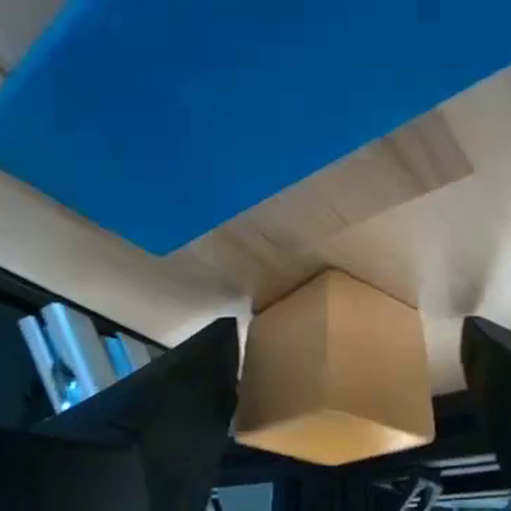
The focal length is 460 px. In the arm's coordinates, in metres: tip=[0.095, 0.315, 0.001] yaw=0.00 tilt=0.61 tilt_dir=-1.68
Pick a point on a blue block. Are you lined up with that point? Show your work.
Blue block: pixel (261, 98)
Spot straight below the gripper: (357, 335)
Error right in the picture ≈ -0.016 m
Error up in the picture ≈ 0.070 m
Picture right, in the arm's axes = (cos(yaw), sin(yaw)) = (cos(0.00), sin(0.00)) = (1.000, 0.000)
Picture up, in the arm's axes = (-sin(yaw), cos(yaw)) = (0.000, 1.000)
Move = error right * picture right + error up * picture up = -0.016 * (1.000, 0.000) + 0.070 * (0.000, 1.000) = (-0.016, 0.070) m
Goal = tip + move = (0.095, 0.315) + (-0.016, 0.070) = (0.079, 0.385) m
Length of the move = sqrt((-0.016)^2 + 0.070^2) = 0.072 m
Lined up (within 0.02 m)? 0.072 >= 0.02, so no
